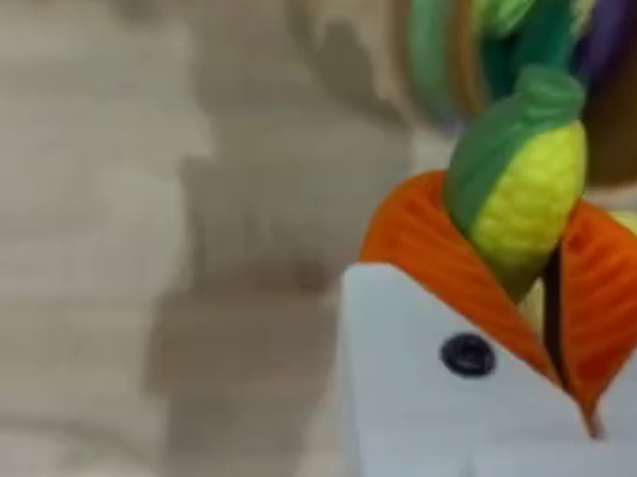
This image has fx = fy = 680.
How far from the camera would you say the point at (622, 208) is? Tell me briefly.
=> 0.403m or so.
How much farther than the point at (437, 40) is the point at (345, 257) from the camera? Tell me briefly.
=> I'd say 0.051m.
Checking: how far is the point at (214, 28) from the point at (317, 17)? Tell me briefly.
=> 0.052m
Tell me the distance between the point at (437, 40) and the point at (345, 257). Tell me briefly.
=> approx 0.121m
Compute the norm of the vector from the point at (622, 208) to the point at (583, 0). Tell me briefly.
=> Close to 0.139m.
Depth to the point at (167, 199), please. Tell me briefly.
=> Its depth is about 0.333m.
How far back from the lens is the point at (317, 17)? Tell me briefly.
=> Depth: 0.340m.
